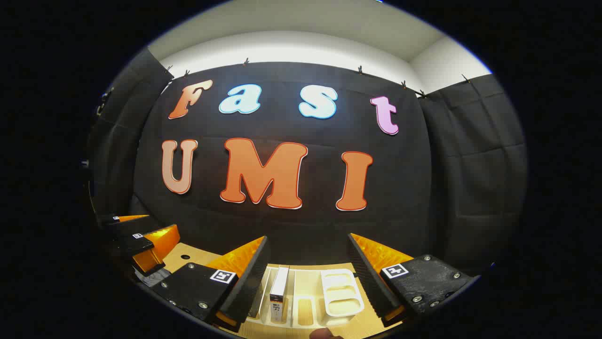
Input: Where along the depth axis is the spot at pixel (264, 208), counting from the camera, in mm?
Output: 623 millimeters.
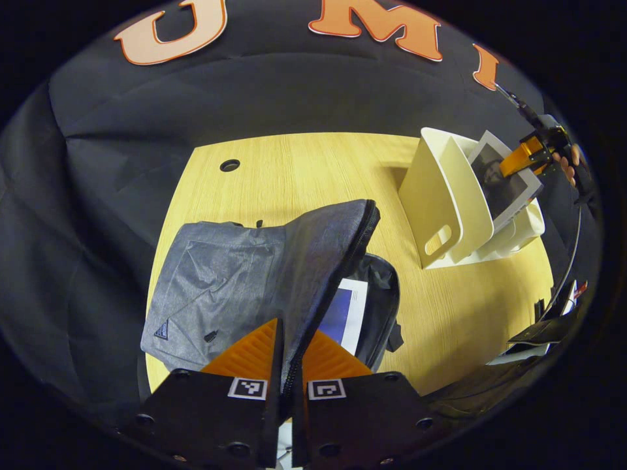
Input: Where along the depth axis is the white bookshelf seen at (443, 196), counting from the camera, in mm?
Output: 293 millimeters.
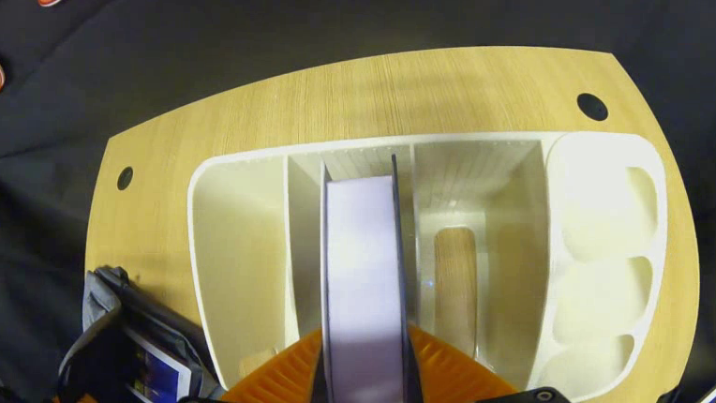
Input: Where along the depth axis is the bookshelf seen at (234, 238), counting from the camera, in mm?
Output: 263 millimeters.
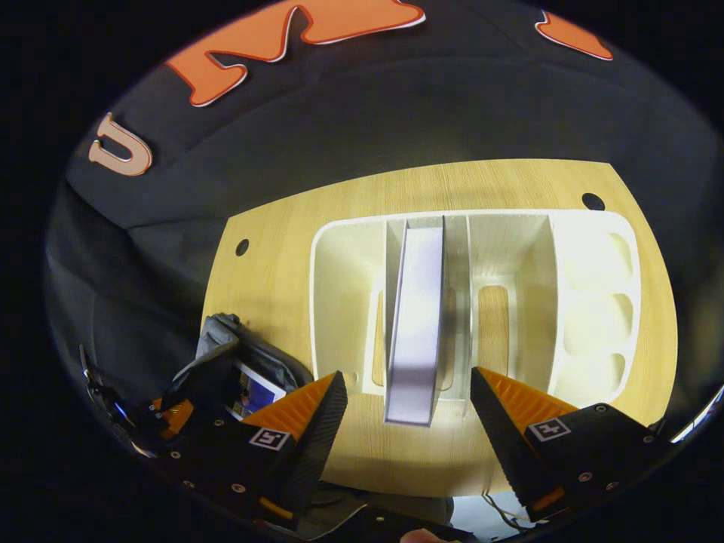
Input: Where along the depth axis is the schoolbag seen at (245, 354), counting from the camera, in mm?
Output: 449 millimeters.
